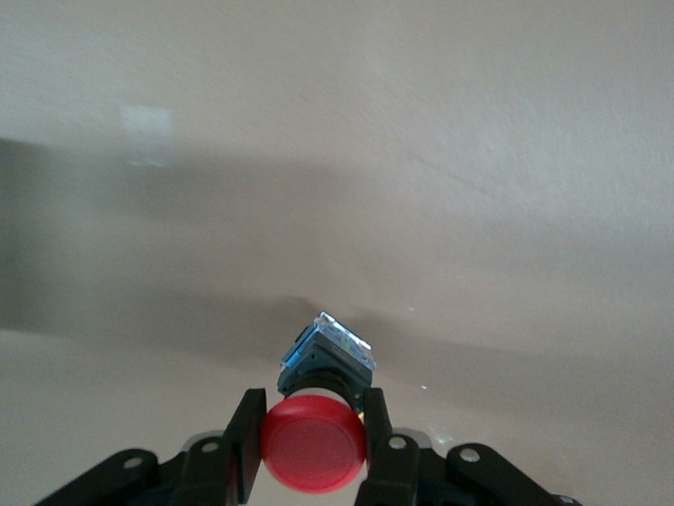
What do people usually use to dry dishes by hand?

A tea towel

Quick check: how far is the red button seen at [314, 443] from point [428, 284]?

approx. 12.5 cm

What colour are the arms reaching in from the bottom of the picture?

The arms are black.

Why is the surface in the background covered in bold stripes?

It isn't striped; the surface is a plain, pale greyish-beige with some soft shadows.

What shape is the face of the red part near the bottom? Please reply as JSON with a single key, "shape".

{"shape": "round"}

